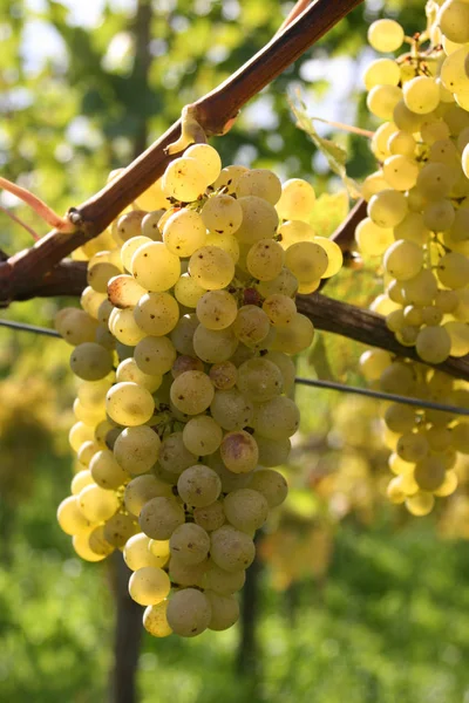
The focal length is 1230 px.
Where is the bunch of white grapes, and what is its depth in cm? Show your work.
Pixel: (190, 383)
Opposite edges: (151, 633), (215, 151)
Span in pixels = √((215 − 151)² + (633 − 151)²) = 486 px
True span ≈ 16.3 cm
Depth = focal length × true span ÷ span in pixels = 1230 × 16.3 ÷ 486 = 41.3 cm
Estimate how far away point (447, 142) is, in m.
0.472
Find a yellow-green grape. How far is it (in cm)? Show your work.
Pixel: (256, 220)
Opposite edges: (253, 243), (259, 198)
Span in pixels = √((259 − 253)² + (243 − 198)²) = 45 px
True span ≈ 1.5 cm
Depth = focal length × true span ÷ span in pixels = 1230 × 1.5 ÷ 45 = 41.0 cm
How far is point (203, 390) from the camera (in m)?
0.404
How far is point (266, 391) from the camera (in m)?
0.410
